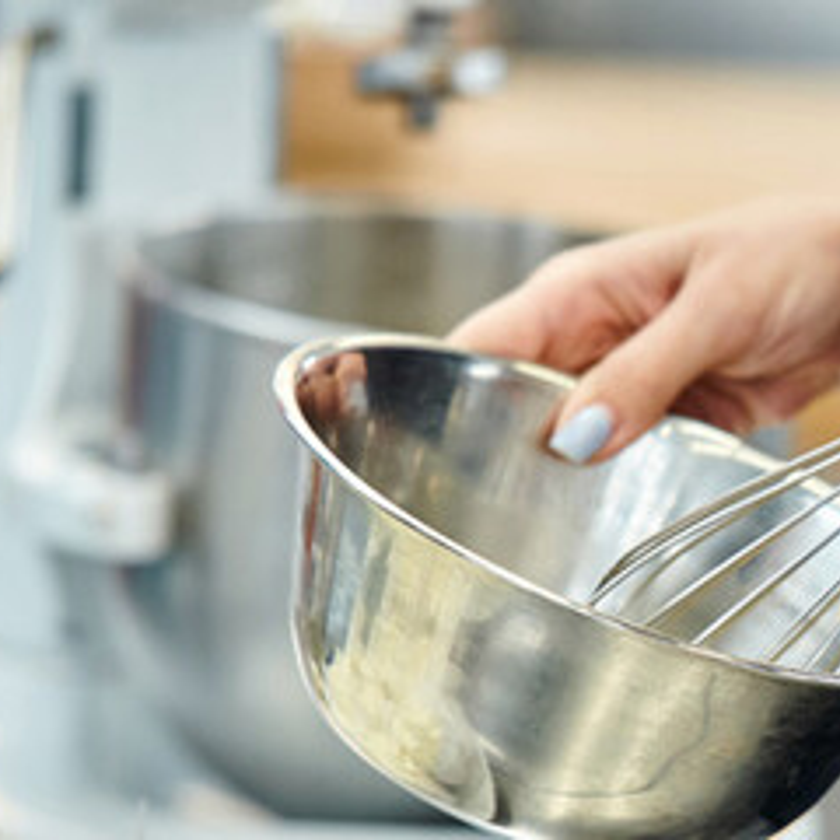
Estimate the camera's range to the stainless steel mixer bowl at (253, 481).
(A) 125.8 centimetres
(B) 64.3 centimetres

A

